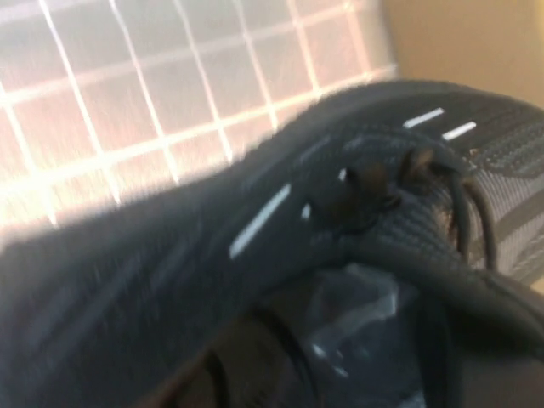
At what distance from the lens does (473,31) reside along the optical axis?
311 mm

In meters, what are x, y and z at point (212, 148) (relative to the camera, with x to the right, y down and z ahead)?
(-0.035, -0.041, 0.343)

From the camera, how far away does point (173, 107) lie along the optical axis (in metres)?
0.33

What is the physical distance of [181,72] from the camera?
0.34 metres

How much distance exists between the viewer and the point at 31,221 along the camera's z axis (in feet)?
1.00

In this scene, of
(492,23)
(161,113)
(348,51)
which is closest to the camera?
(492,23)

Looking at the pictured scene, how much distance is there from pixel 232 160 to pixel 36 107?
0.12m

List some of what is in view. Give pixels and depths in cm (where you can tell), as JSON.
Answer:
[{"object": "shoe", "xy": [255, 212]}, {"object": "box", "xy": [459, 42], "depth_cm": 32.4}]

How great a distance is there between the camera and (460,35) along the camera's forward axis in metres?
0.32

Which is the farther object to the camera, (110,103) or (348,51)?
(348,51)

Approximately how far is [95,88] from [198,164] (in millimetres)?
78

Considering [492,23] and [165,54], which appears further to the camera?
[165,54]

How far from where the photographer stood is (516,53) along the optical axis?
11.37 inches

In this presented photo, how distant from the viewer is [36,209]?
0.31 m

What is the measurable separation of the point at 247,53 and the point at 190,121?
0.204 ft

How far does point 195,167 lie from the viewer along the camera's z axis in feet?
1.11

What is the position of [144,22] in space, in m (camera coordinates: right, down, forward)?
(-0.076, -0.119, 0.327)

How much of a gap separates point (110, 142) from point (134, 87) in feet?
0.13
